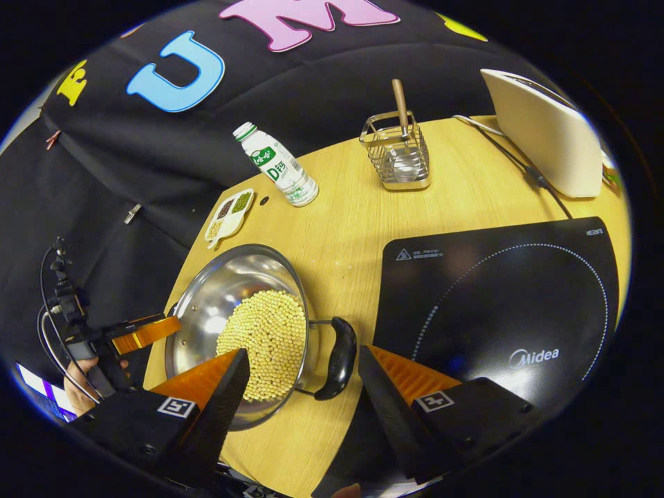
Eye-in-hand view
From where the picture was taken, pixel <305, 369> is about 17.0cm away.
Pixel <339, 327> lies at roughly 18.1cm from the camera.
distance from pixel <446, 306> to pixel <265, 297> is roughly 23.9cm
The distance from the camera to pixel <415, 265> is 19.0cm.
